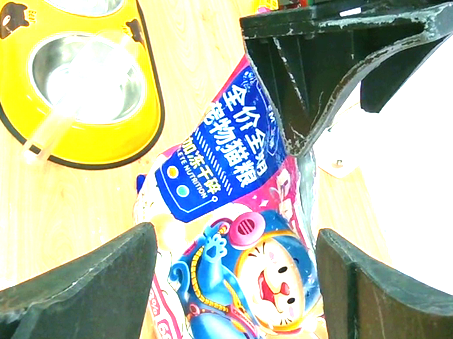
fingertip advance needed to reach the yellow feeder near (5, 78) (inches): 11.8
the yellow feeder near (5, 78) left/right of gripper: left
